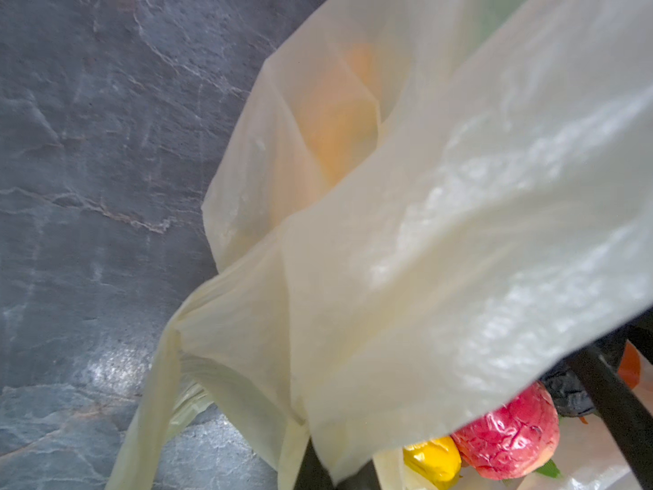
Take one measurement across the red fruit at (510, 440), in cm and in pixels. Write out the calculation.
True size: about 4.1 cm
Edges: (471, 466), (556, 412)
Apparent size = sqrt((556 - 471)^2 + (466 - 412)^2) = 101 px
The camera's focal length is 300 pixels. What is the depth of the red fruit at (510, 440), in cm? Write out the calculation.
Depth = focal length * true size / apparent size = 300 * 4.1 / 101 = 12.2 cm
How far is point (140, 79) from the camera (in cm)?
10.7
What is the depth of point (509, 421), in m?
0.119
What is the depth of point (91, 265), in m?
0.105
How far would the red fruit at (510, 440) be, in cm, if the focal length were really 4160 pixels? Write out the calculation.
Depth = focal length * true size / apparent size = 4160 * 4.1 / 101 = 168.9 cm
